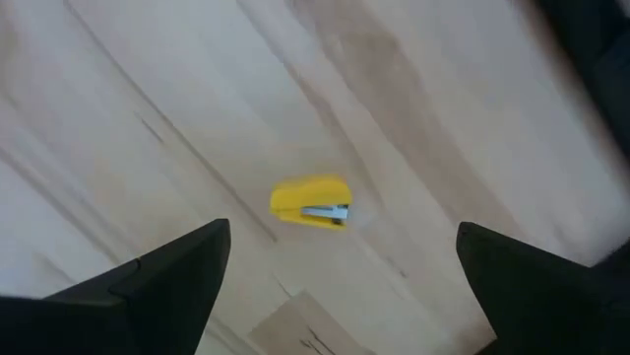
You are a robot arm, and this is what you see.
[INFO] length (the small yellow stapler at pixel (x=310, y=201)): 4cm
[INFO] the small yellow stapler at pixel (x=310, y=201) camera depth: 15cm
